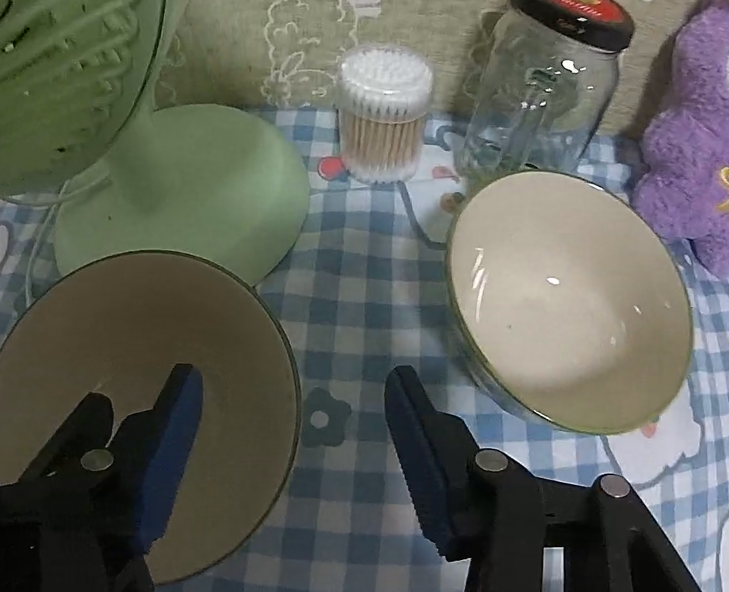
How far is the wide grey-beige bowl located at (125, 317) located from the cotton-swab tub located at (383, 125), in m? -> 0.168 m
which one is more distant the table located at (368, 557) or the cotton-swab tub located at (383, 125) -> The cotton-swab tub
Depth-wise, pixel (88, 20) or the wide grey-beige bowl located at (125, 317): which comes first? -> Pixel (88, 20)
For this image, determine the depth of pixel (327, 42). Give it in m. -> 0.259 m
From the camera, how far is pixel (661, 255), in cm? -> 17.9 cm
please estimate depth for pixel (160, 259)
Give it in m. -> 0.156 m
